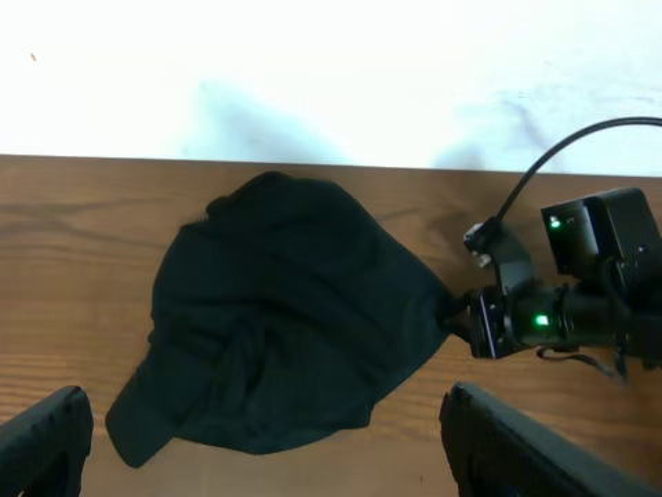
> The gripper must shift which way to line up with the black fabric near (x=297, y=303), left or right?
Right, I think.
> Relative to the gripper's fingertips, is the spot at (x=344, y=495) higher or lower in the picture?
The spot at (x=344, y=495) is lower in the picture.
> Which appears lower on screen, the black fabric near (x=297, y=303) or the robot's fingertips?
In the image, the robot's fingertips appear lower than the black fabric near (x=297, y=303).
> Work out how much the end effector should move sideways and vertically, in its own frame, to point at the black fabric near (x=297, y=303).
You'd move 1.3in right and 7.9in down.
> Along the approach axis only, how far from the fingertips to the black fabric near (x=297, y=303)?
13.8in in the pointing direction.
